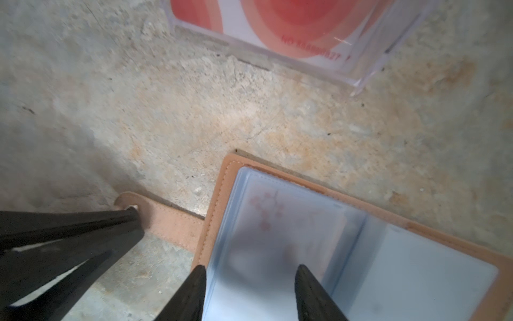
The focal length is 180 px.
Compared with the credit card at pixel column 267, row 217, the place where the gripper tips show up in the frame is lower.
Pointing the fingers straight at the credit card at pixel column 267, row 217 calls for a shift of 1.0 cm to the right and 1.8 cm up.
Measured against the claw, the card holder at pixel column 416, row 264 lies right.
